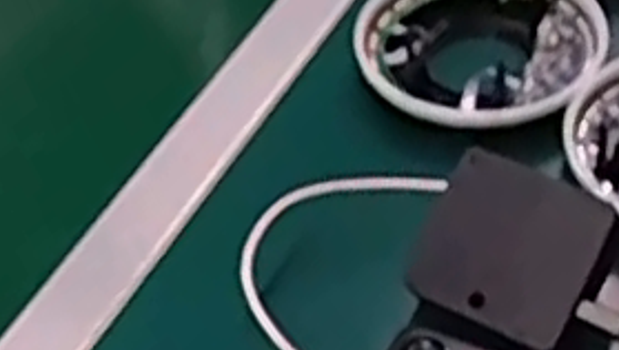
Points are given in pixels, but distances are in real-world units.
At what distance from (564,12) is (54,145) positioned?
96.5 cm

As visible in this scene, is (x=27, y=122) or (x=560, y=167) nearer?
(x=560, y=167)

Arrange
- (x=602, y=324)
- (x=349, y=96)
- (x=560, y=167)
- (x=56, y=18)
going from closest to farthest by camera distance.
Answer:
1. (x=602, y=324)
2. (x=560, y=167)
3. (x=349, y=96)
4. (x=56, y=18)

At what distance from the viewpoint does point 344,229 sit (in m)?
0.595

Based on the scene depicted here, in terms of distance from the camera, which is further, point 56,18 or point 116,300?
point 56,18

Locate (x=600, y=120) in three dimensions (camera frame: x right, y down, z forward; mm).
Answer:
(145, -27, 646)

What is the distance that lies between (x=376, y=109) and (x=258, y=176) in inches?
2.82

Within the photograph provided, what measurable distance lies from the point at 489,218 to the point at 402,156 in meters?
0.092

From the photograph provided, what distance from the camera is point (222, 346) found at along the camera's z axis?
571 mm

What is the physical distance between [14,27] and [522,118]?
1.010 metres

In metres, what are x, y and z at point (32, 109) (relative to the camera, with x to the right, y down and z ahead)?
(-0.325, -0.076, 1.559)

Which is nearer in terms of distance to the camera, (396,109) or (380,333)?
(380,333)

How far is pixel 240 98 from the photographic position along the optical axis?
27.46 inches

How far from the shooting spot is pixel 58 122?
1550 mm

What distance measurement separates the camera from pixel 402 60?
67.6cm

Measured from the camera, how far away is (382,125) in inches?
26.45

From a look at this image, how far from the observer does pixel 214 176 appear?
0.669m

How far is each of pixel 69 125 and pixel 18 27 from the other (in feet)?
0.409

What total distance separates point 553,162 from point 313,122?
0.129 m

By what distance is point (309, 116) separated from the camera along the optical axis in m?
0.684

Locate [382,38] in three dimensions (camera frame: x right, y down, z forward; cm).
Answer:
(4.0, -7.4, 70.9)

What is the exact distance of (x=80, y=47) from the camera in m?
1.502

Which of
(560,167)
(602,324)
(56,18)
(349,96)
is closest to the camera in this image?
(602,324)
